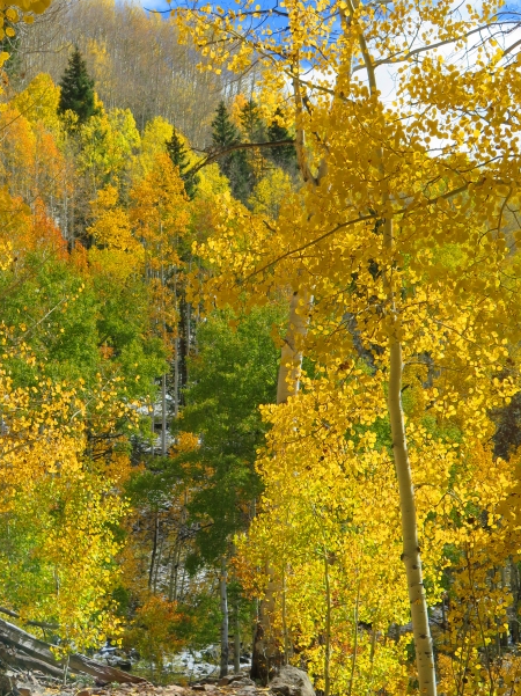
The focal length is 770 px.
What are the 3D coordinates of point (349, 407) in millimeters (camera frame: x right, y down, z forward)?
(812, 544, 7063)

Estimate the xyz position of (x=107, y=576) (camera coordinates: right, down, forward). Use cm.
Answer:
(-187, 277, 917)

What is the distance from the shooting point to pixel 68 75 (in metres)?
42.1

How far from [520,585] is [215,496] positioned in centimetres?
703

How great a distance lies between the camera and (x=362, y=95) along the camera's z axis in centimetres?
481

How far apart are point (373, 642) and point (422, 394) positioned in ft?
14.4

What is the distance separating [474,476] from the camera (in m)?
9.47

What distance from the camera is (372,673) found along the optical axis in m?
9.38

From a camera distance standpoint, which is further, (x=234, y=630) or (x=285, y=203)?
(x=234, y=630)

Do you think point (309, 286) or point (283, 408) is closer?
point (309, 286)

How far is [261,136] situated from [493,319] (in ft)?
165

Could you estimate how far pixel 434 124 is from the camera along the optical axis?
4279mm

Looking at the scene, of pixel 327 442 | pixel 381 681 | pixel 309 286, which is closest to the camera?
pixel 309 286

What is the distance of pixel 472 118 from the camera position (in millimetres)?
4228

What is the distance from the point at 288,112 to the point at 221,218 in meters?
1.53

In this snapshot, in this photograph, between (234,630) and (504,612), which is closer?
(504,612)

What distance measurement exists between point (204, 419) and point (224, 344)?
2.06 metres

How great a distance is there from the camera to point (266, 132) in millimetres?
48038

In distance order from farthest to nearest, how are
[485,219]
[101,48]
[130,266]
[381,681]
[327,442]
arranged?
[101,48] > [130,266] > [381,681] > [327,442] > [485,219]

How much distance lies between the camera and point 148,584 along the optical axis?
21272mm

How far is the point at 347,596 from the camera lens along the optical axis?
31.0 feet

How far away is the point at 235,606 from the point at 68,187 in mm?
22851

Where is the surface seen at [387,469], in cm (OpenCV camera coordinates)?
(148, 142, 896)
